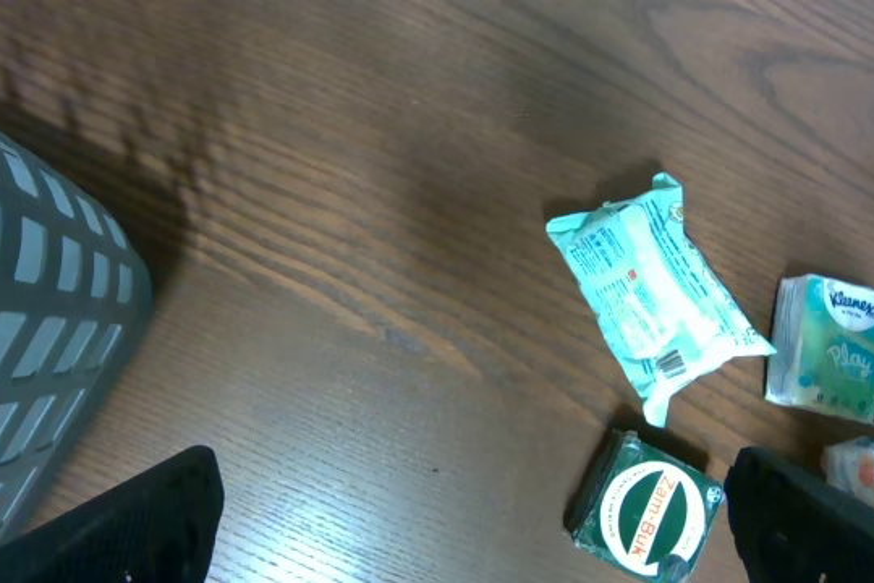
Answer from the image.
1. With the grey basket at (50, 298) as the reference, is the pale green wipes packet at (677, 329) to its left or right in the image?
right
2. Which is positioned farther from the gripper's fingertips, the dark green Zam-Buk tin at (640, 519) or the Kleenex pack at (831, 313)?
the Kleenex pack
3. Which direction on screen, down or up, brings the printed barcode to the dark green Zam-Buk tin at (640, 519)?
down
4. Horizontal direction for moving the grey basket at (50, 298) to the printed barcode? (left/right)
right
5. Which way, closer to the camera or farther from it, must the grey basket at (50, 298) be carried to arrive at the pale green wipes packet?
farther
